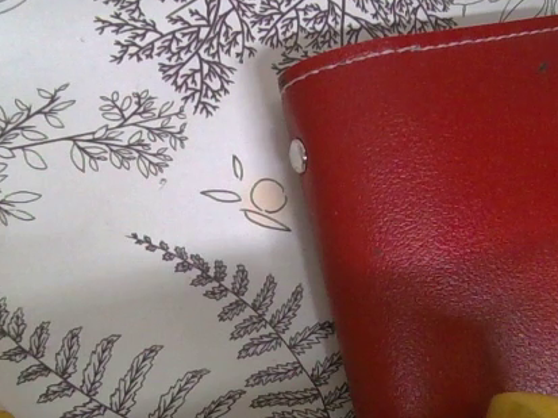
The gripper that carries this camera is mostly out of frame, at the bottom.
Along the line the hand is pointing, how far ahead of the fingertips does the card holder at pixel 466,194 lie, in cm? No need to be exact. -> 2 cm.
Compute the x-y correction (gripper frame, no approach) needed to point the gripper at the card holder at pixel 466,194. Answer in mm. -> 37 mm to the right, then 34 mm up.
